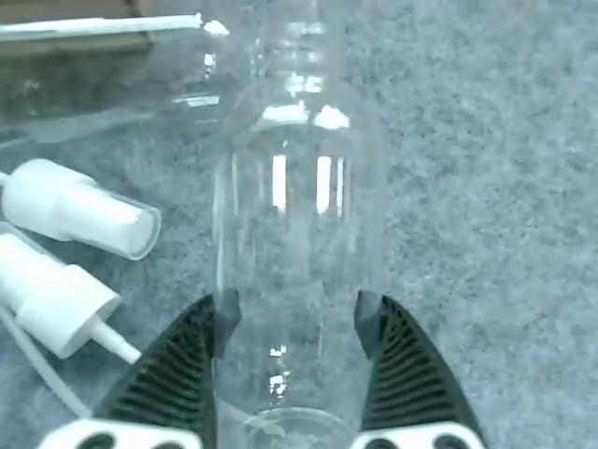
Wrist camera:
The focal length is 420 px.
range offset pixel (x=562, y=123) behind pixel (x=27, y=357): 3.4 cm
